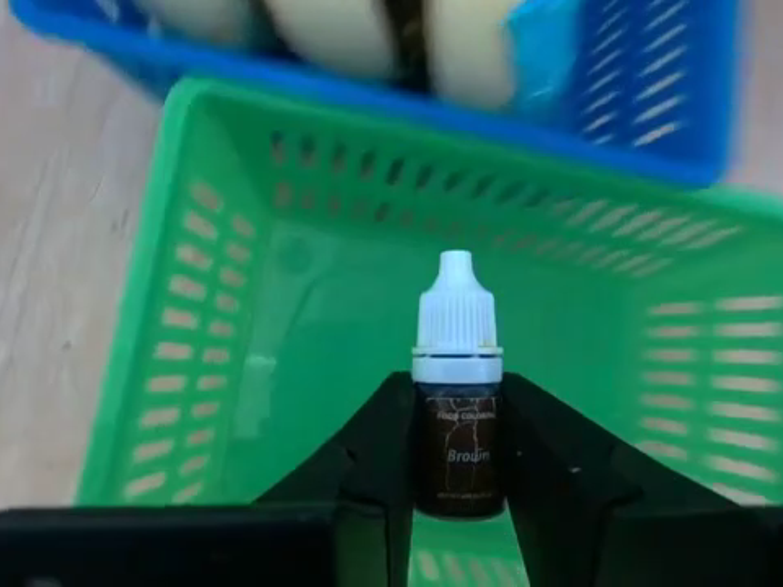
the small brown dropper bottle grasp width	0.016 meters.
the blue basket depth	0.145 meters.
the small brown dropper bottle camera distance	0.096 meters.
